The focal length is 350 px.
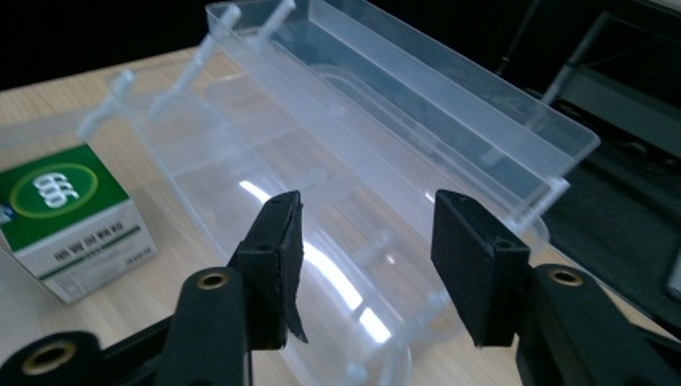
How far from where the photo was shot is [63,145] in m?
0.394

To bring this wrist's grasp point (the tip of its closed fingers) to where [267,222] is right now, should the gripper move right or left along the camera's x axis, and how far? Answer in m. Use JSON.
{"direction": "left", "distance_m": 0.026}

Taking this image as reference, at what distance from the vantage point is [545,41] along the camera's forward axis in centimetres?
155.7

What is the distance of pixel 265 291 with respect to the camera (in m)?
0.073

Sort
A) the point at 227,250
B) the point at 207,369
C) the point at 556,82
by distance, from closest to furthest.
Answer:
the point at 207,369
the point at 227,250
the point at 556,82

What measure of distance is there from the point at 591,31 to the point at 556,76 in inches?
7.88

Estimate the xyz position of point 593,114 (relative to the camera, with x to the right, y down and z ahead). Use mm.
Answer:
(1089, -333, 1488)

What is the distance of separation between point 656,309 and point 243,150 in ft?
4.713

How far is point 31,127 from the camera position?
38.6cm

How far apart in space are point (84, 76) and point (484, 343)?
59.0cm

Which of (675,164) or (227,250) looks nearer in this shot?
(227,250)

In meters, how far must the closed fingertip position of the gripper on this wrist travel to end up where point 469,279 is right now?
0.041

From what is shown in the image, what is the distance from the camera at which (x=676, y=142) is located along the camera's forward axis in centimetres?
135.3

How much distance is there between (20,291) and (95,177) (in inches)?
4.55

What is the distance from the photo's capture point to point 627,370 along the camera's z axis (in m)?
0.047

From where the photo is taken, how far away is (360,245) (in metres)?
0.359

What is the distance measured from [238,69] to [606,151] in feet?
6.121

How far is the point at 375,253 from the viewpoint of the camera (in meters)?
0.355

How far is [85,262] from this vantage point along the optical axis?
10.70 inches

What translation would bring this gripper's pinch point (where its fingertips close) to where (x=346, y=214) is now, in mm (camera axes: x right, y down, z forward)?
(-2, 17, 270)

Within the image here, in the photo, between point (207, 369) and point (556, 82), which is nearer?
point (207, 369)

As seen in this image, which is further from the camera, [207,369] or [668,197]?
[668,197]

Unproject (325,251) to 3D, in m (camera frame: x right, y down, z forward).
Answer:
(-0.015, 0.059, 0.348)

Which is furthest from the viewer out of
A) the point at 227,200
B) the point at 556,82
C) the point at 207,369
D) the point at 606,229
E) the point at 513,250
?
the point at 556,82

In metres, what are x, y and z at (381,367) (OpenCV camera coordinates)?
(0.034, 0.143, 0.284)

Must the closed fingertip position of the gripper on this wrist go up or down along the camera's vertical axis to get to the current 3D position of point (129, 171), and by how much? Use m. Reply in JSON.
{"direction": "up", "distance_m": 0.030}

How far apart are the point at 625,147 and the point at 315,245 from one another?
2.038 metres
